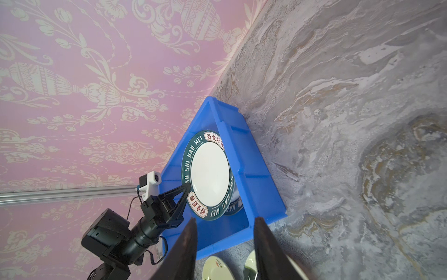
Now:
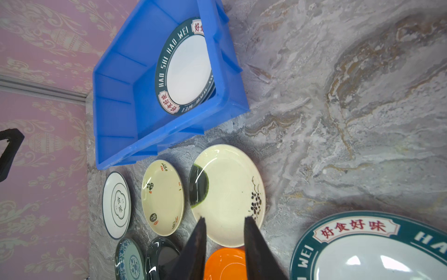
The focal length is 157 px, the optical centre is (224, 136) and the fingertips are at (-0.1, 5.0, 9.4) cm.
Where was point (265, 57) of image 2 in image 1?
[288, 156]
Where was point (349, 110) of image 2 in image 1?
[395, 215]
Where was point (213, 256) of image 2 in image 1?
out of view
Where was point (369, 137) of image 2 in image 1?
[436, 253]
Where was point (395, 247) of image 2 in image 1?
out of view
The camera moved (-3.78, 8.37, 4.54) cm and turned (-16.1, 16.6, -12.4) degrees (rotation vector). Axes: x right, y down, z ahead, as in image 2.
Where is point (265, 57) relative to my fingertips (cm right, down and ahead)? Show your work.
Same point in image 1: (288, 156)
Lens distortion: small, but non-square pixels can throw off triangulation
Estimated depth ≈ 24.8 cm
Right of the camera ≈ 6.5 cm
Down from the camera ≈ -11.6 cm
Offset = (right, down, depth) − fingertips = (6.5, -11.6, 24.8) − (-0.1, 5.0, 9.4) = (6.6, -16.6, 15.4) cm
Between the fingers? no
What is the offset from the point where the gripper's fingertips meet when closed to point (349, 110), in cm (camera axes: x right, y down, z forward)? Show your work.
Same point in image 1: (395, 215)
Lens distortion: small, but non-square pixels can throw off triangulation
Estimated depth ≈ 18.6 cm
Right of the camera ≈ 14.7 cm
Down from the camera ≈ -2.9 cm
Offset = (right, down, depth) − fingertips = (14.7, -2.9, 18.6) − (-0.1, 5.0, 9.4) = (14.8, -7.9, 9.2) cm
Between the fingers? no
